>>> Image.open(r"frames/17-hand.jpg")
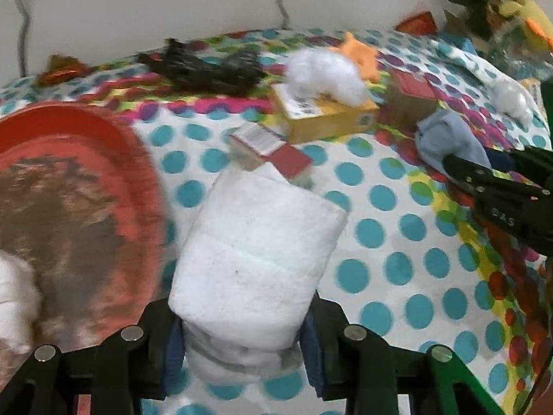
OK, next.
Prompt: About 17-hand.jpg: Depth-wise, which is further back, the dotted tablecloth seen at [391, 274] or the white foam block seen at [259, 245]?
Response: dotted tablecloth

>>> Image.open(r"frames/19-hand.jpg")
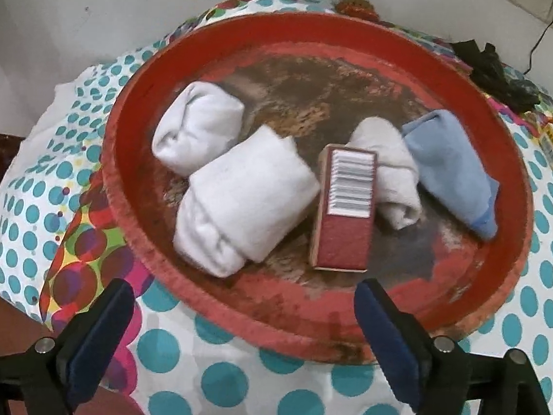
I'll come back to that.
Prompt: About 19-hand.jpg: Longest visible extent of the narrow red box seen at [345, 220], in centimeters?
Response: 6

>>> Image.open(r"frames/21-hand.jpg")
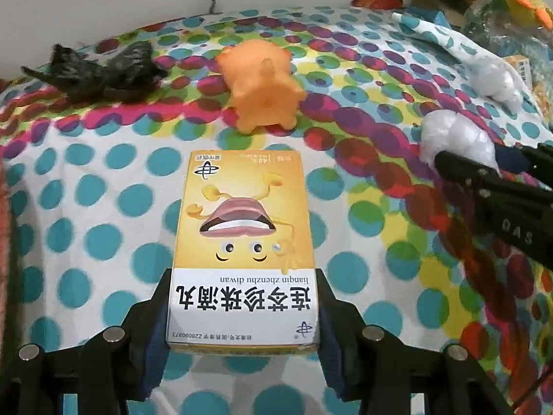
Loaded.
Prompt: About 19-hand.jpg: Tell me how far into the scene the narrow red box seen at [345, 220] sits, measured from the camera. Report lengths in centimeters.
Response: 14

